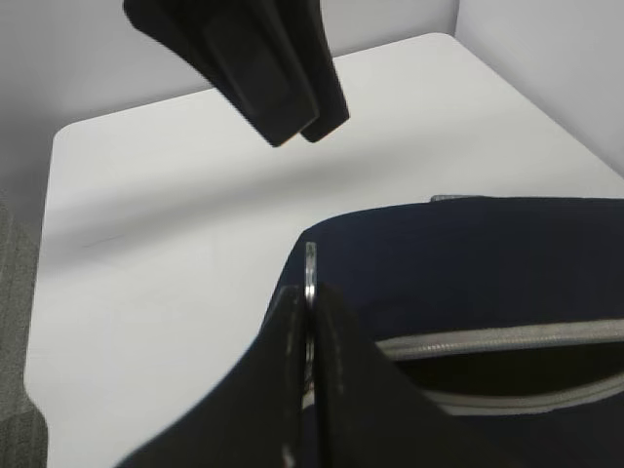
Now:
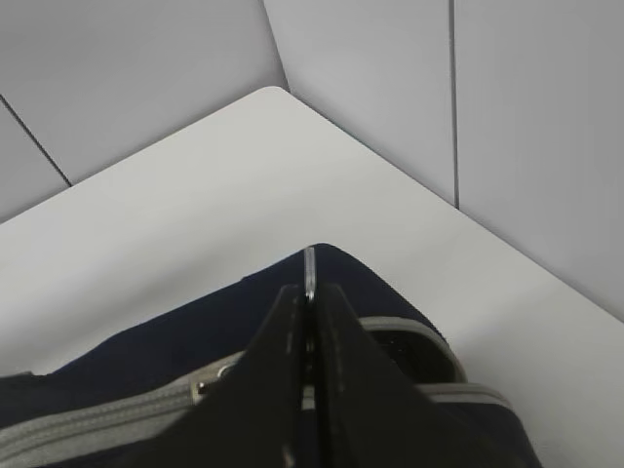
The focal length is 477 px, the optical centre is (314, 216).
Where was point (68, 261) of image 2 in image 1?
[243, 150]
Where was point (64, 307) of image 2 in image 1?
[243, 187]
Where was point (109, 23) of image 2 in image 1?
out of view
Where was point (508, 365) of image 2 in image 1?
out of view
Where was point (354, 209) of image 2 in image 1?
[529, 169]
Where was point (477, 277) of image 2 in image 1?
out of view
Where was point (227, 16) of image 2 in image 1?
out of view
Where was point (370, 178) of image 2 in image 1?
[547, 146]
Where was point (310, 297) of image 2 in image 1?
on the gripper
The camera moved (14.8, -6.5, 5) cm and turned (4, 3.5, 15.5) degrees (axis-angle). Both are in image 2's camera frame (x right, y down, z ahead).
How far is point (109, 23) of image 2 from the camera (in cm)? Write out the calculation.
Same point in image 1: out of view, so can't triangulate
Depth by eye ≈ 61.0 cm
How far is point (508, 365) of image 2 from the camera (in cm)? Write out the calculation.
Same point in image 1: out of view, so can't triangulate
Depth by eye ≈ 34.3 cm
